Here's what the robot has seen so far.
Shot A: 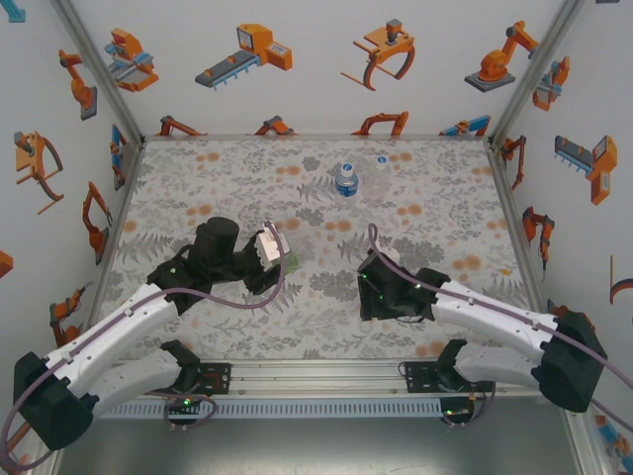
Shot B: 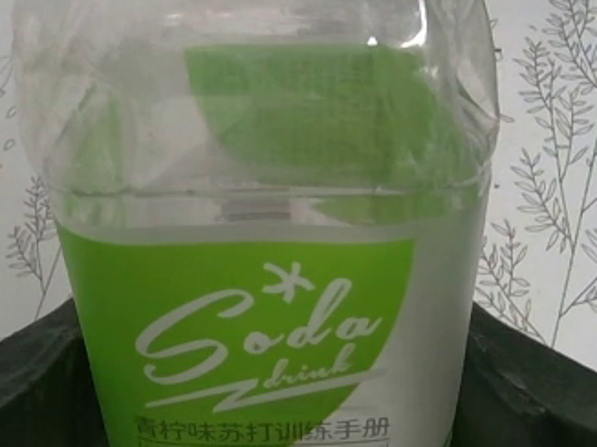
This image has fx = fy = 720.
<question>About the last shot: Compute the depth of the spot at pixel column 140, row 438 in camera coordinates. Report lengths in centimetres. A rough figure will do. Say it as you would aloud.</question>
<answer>Ten centimetres</answer>
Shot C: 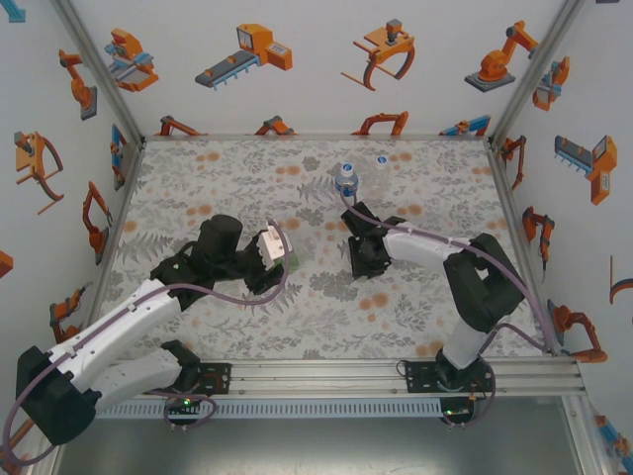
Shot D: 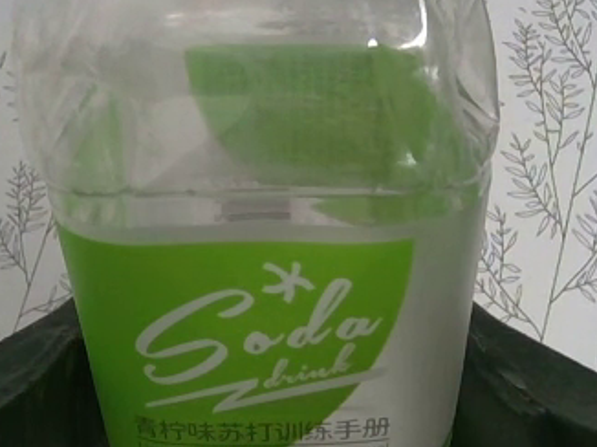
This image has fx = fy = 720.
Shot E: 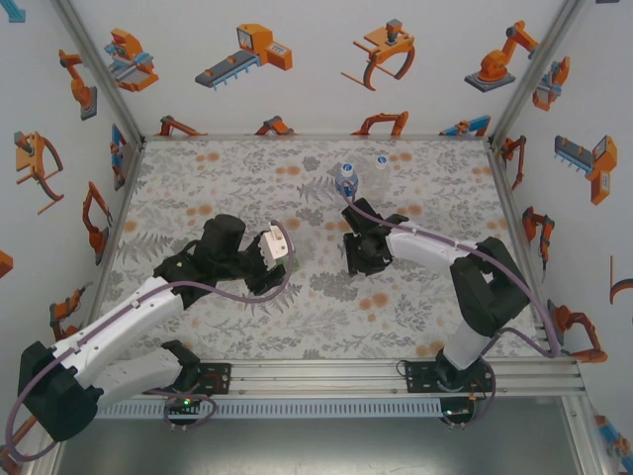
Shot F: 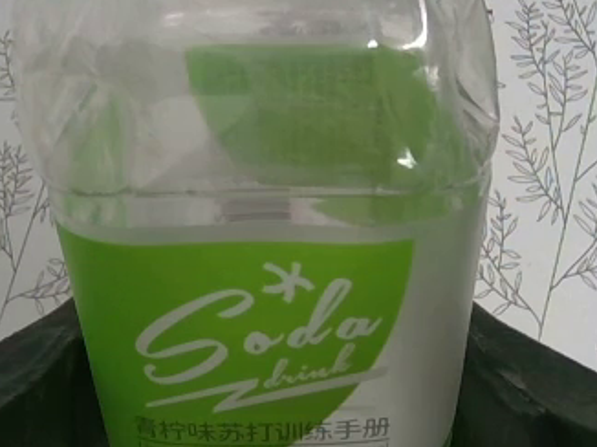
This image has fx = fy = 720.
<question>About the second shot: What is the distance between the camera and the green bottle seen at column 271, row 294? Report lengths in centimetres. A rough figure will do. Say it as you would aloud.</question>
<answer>Nine centimetres</answer>
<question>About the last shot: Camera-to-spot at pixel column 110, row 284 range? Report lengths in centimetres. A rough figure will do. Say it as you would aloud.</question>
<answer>Eight centimetres</answer>
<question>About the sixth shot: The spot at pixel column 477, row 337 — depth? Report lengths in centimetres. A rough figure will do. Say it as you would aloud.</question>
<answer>Ten centimetres</answer>
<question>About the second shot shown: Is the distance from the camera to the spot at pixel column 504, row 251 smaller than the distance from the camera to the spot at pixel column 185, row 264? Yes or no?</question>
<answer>No</answer>
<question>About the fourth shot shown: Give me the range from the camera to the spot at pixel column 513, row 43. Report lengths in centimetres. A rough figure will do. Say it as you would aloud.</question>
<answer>Thirty centimetres</answer>
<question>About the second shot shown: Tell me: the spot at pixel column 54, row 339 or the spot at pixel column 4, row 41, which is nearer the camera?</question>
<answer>The spot at pixel column 54, row 339</answer>
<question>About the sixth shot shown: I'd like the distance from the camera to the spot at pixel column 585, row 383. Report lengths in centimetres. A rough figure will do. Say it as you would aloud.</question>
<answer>Nine centimetres</answer>
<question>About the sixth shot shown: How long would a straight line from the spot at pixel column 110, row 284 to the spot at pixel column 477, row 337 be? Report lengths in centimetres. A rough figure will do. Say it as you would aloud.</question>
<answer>Five centimetres</answer>
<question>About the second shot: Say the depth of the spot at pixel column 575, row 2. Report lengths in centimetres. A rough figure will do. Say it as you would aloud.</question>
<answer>Thirty centimetres</answer>
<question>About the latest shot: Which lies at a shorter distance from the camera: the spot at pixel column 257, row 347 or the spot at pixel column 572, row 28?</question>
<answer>The spot at pixel column 257, row 347</answer>
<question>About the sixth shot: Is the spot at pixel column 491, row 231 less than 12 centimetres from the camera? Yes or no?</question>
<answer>No</answer>
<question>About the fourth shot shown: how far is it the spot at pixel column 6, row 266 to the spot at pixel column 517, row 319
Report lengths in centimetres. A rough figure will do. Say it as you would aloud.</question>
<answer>Twenty-two centimetres</answer>
